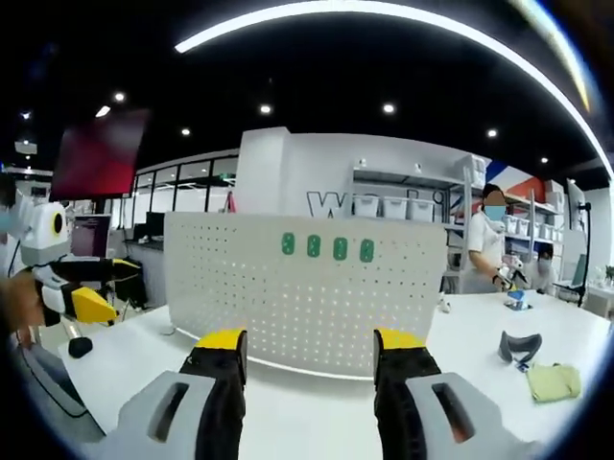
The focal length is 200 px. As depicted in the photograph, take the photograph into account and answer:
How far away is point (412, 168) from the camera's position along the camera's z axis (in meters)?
2.59

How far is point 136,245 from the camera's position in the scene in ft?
6.21

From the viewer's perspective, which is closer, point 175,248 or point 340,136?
point 175,248

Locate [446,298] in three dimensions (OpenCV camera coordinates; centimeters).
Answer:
(80.6, 36.3, 96.5)

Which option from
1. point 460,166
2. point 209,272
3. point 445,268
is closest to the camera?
point 209,272

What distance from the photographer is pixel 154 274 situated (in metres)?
1.84

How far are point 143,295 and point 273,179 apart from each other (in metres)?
2.36

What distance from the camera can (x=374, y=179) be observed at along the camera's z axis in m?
2.46

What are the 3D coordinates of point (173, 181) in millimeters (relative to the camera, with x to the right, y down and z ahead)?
(-3239, -1318, 3867)

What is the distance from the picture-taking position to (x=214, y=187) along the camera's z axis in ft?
11.96

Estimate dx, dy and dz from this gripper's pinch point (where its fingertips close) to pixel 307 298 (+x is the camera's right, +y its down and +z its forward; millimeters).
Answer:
(-17, 71, 278)

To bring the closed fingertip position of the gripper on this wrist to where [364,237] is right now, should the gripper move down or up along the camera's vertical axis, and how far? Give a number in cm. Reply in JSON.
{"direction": "up", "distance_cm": 5.6}

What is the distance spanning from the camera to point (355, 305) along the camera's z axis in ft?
1.27

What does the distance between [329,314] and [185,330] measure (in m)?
0.45

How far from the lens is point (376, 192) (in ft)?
8.79

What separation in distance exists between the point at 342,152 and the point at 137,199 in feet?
17.66

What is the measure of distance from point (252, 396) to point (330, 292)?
0.28 metres

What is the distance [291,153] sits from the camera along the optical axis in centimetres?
291.6

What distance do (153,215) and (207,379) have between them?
3.10 meters

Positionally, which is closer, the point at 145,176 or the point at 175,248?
the point at 175,248

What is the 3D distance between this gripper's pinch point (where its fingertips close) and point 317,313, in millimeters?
294

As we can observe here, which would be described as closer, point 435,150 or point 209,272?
point 209,272

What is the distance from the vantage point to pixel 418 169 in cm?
202.3

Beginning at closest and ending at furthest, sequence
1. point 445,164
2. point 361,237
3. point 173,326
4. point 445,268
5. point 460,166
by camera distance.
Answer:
point 361,237 < point 173,326 < point 445,268 < point 460,166 < point 445,164

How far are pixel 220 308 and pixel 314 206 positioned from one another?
98.73 inches

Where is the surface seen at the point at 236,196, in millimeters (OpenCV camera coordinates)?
(-1080, -591, 2794)

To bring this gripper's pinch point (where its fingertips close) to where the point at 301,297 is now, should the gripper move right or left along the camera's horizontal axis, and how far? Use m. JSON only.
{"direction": "left", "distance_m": 0.029}
